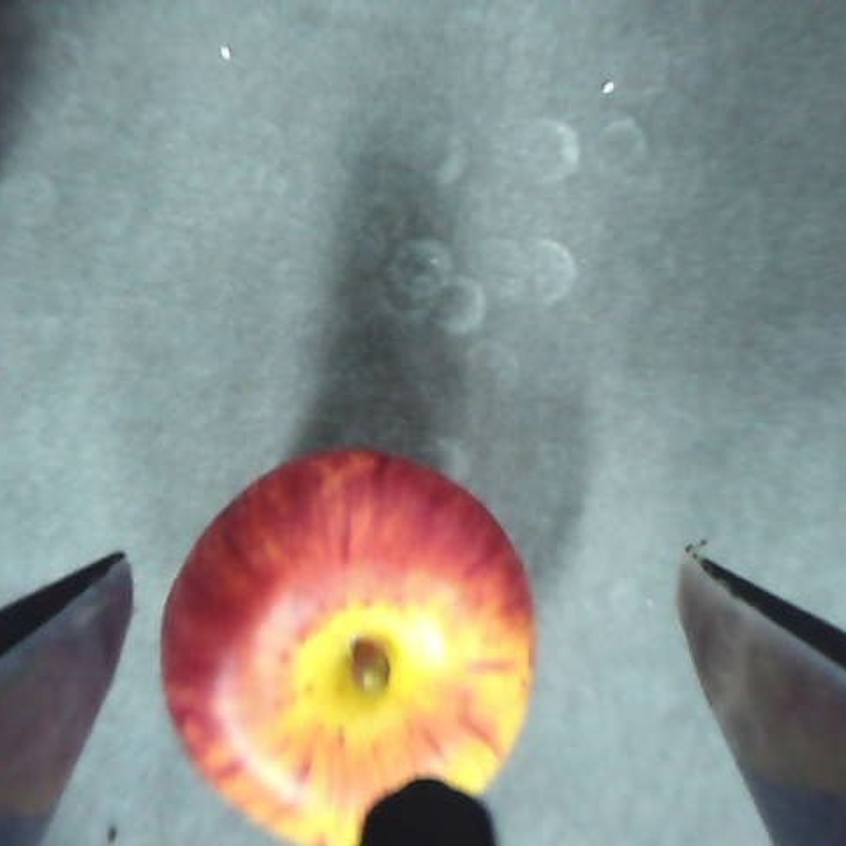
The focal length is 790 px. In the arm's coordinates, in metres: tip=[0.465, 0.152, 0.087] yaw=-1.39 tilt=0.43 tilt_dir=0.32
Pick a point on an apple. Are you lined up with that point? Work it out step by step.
Apple: pixel (349, 640)
Spot straight below the gripper: (417, 568)
Offset right in the picture ~ -0.013 m
Offset up in the picture ~ -0.013 m
Picture right, in the arm's axes = (cos(yaw), sin(yaw)) = (cos(-1.39), sin(-1.39)) = (0.180, -0.984)
Picture up, in the arm's axes = (-sin(yaw), cos(yaw)) = (0.984, 0.180)
Move = offset right * picture right + offset up * picture up = -0.013 * (0.180, -0.984) + (-0.013) * (0.984, 0.180) = (-0.015, 0.010) m
Target = tip + move = (0.465, 0.152) + (-0.015, 0.010) = (0.450, 0.162) m
Distance to move = sqrt((-0.015)**2 + 0.010**2) = 0.018 m
Lined up (within 0.02 m)? 0.018 < 0.02, so yes
